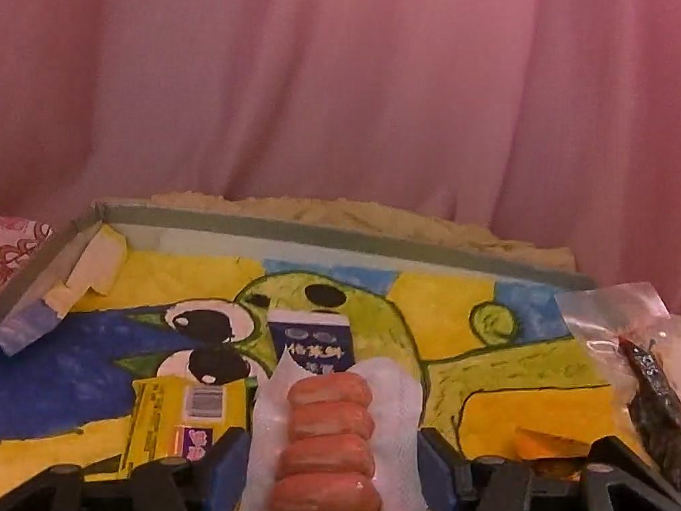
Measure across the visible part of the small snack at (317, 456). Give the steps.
Real span ≈ 2.7 cm
Edges: (280, 457), (372, 455)
Span in the image = √((372 - 280)² + (457 - 455)²) = 92 px
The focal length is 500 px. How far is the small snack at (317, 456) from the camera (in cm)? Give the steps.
Distance = focal length × real span / span in the image = 500 × 2.7 / 92 = 14.7 cm
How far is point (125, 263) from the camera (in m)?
0.299
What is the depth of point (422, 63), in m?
0.366
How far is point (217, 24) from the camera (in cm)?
36.4
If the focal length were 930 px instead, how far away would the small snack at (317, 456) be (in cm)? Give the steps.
Distance = focal length × real span / span in the image = 930 × 2.7 / 92 = 27.3 cm
